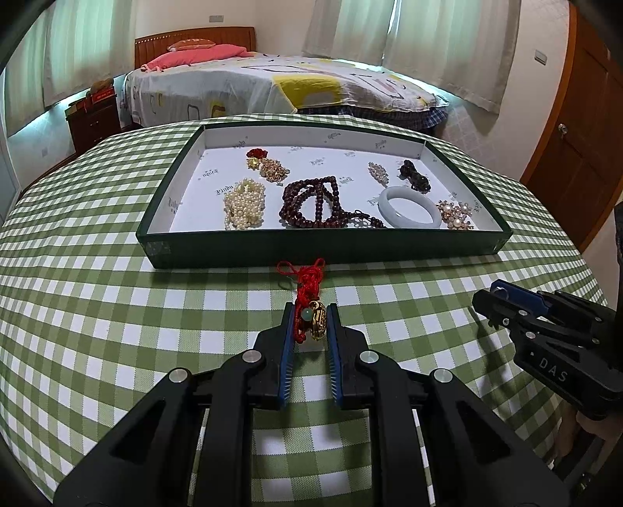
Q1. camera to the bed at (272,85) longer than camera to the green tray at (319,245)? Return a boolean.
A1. true

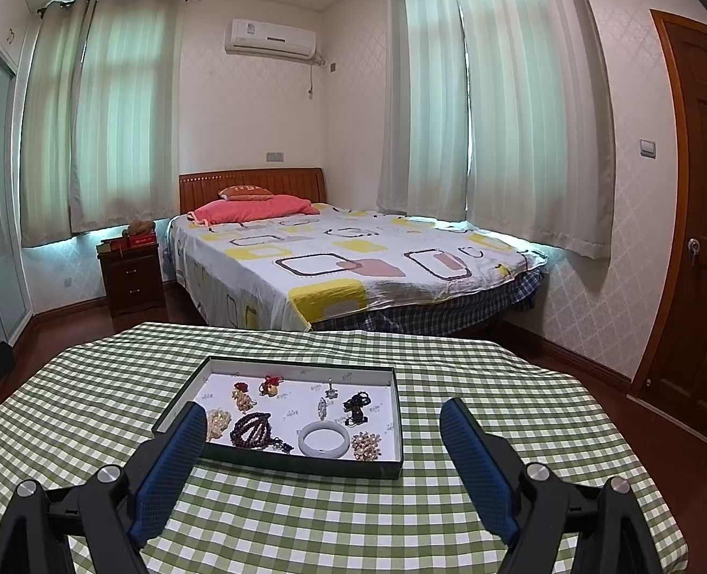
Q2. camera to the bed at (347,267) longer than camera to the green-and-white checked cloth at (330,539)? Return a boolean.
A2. true

